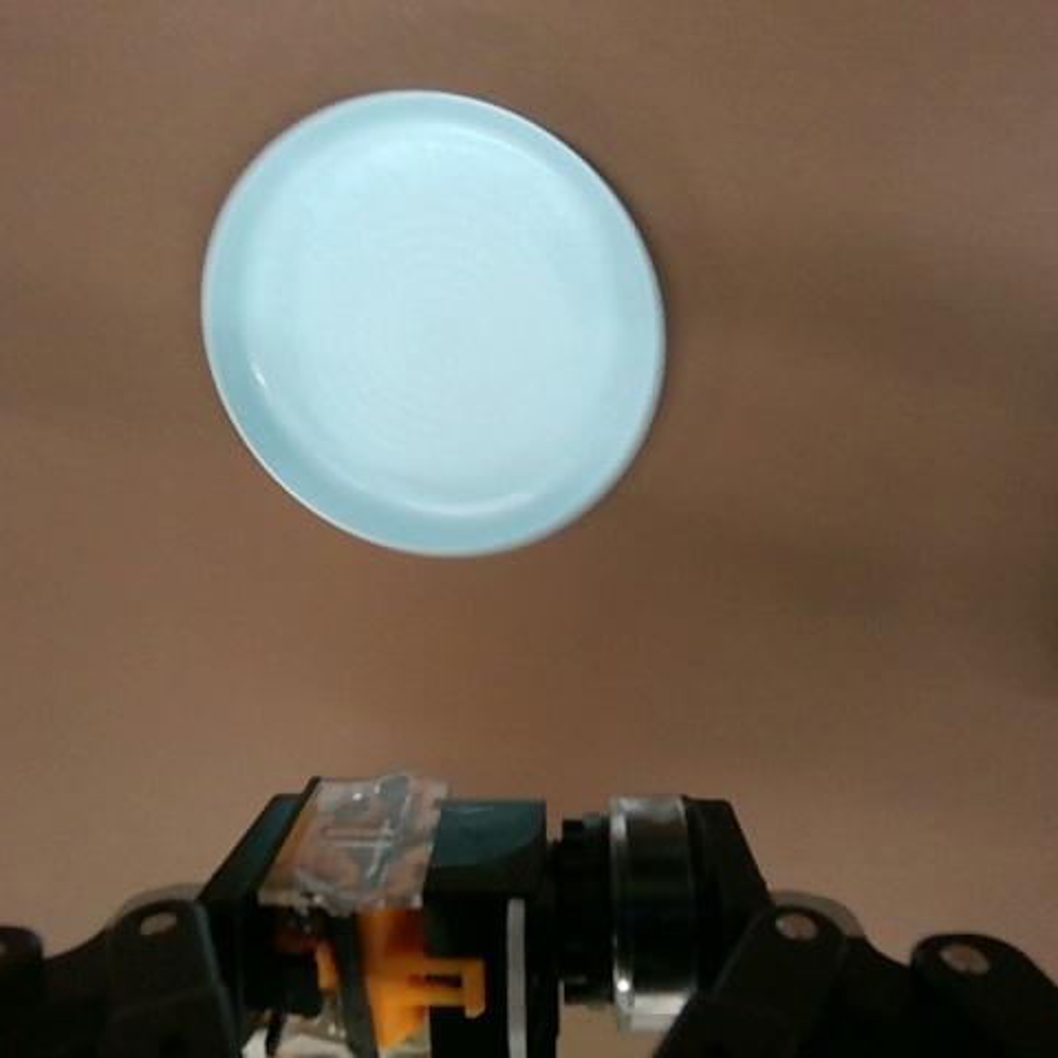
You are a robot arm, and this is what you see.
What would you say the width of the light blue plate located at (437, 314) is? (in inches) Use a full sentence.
The real-world width of the light blue plate located at (437, 314) is close to 7.3 in.
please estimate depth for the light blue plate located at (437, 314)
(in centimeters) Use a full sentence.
The z-distance from the camera to the light blue plate located at (437, 314) is 35.2 cm.
